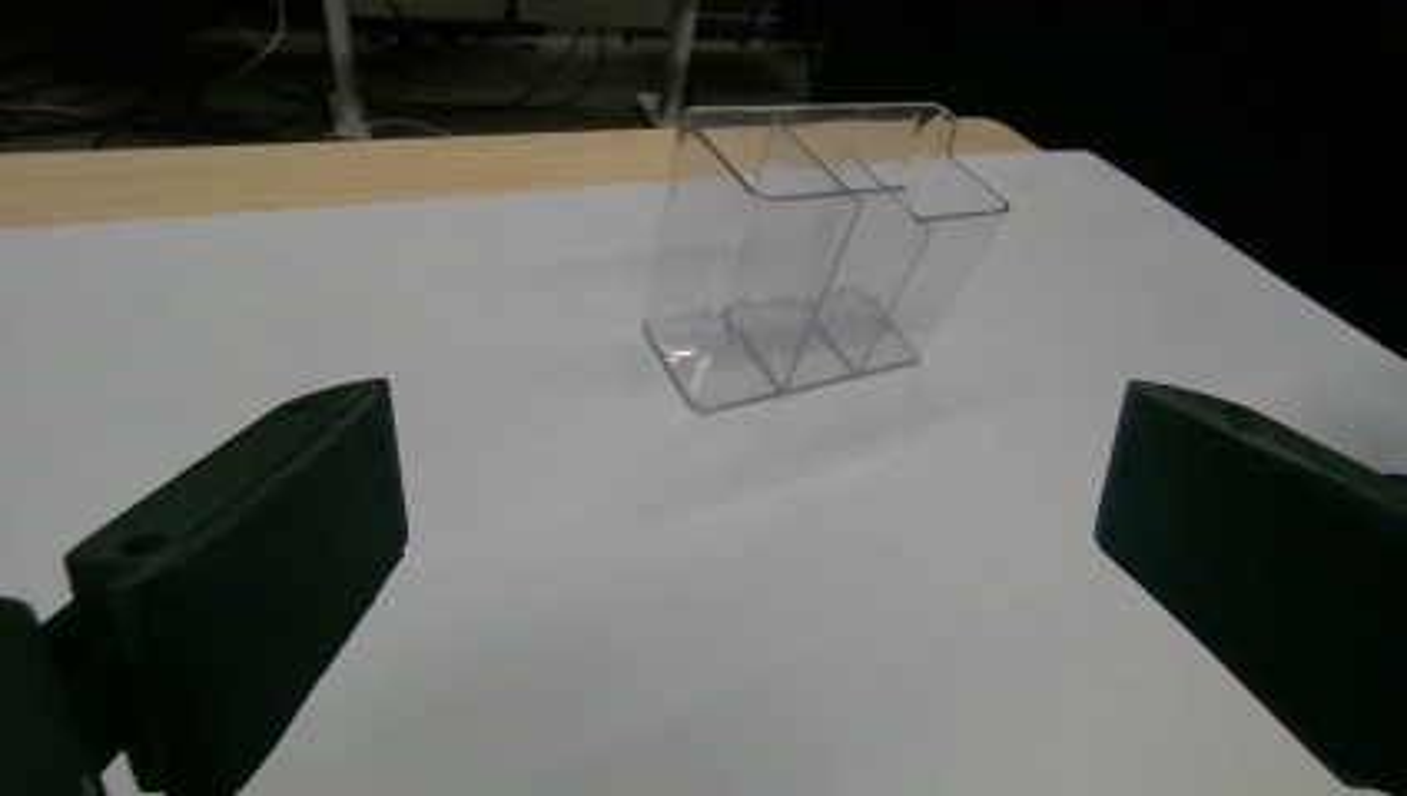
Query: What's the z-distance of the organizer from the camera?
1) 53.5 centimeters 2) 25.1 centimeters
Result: 2) 25.1 centimeters
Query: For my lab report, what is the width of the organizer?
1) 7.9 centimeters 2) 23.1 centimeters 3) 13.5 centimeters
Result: 3) 13.5 centimeters
